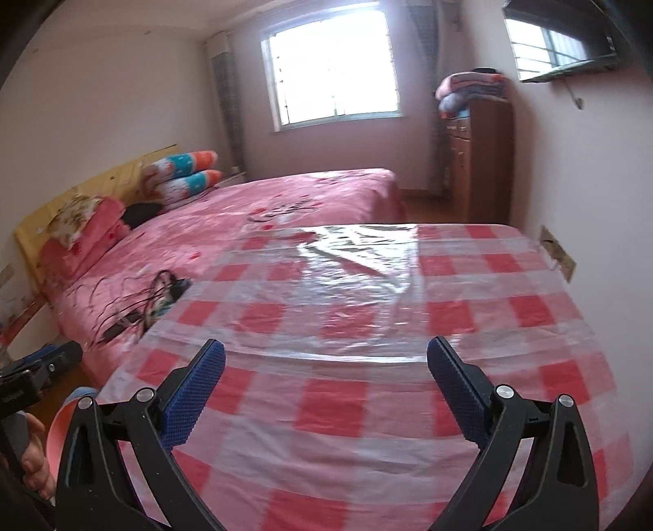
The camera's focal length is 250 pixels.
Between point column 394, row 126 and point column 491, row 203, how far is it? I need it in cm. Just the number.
140.4
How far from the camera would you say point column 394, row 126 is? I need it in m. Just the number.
2.190
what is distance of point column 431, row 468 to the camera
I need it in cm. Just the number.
12.7
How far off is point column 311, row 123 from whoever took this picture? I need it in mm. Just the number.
2423
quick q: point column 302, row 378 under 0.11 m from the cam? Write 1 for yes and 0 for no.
0
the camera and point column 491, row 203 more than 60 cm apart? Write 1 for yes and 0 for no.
1
